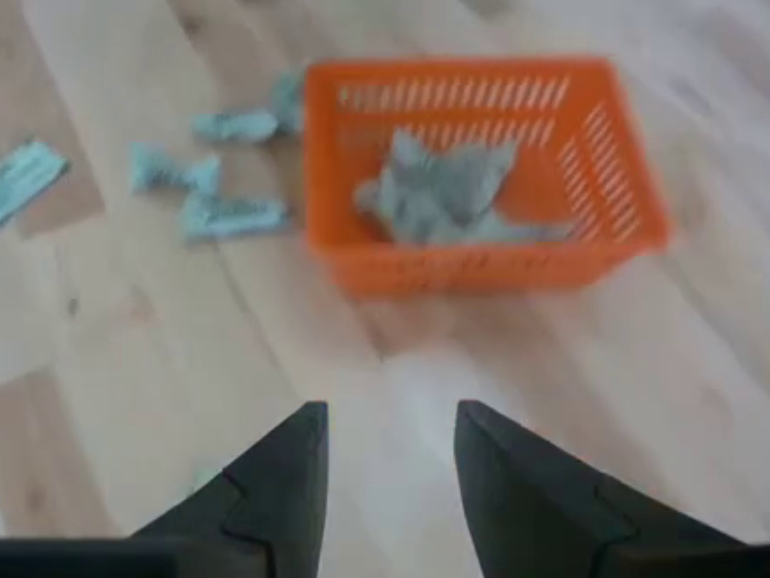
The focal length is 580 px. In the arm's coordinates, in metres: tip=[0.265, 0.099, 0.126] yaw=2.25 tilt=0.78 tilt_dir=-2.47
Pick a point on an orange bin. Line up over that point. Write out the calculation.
Orange bin: pixel (546, 104)
Spot straight below the gripper: (359, 514)
Offset right in the image: about 0.099 m
Offset up in the image: about 0.203 m
Image right, in the arm's axes = (cos(yaw), sin(yaw)) = (cos(2.25), sin(2.25)) = (-0.628, 0.778)
Image up, in the arm's axes = (-sin(yaw), cos(yaw)) = (-0.778, -0.628)
Move = offset right * image right + offset up * image up = 0.099 * (-0.628, 0.778) + 0.203 * (-0.778, -0.628) = (-0.220, -0.050) m
Target = tip + move = (0.265, 0.099) + (-0.220, -0.050) = (0.045, 0.049) m
Distance to move = sqrt((-0.220)^2 + (-0.050)^2) = 0.226 m
Lined up before moving (within 0.02 m)? 0.226 >= 0.02, so no
